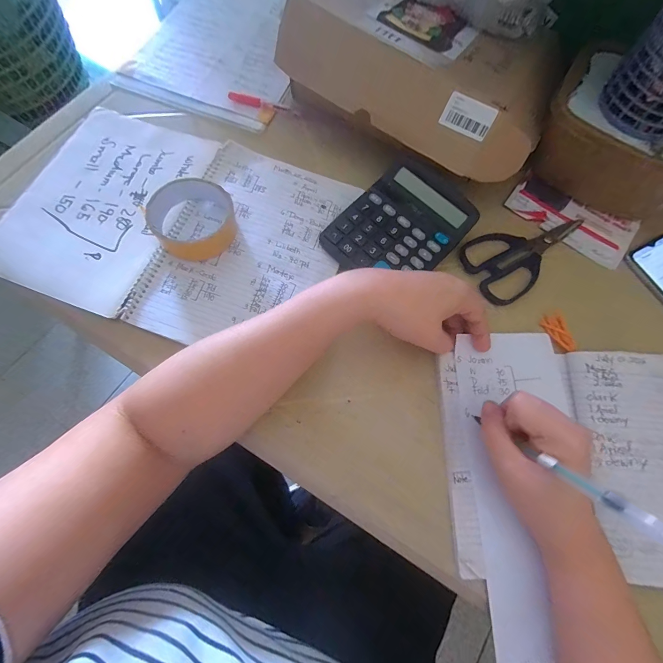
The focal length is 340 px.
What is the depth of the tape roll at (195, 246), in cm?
36.4
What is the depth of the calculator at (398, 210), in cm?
37.5
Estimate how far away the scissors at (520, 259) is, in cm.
39.2
